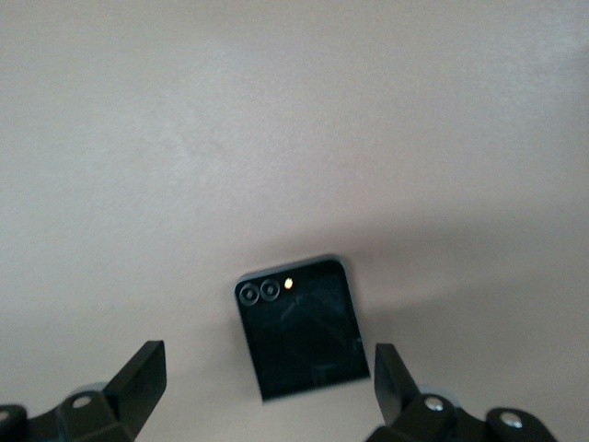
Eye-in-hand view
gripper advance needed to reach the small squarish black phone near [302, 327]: 0.070 m
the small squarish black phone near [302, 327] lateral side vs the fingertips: Right
